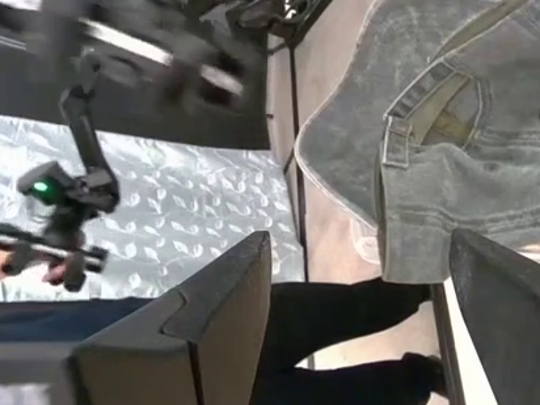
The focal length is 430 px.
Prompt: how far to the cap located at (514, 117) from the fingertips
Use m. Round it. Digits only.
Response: 0.13

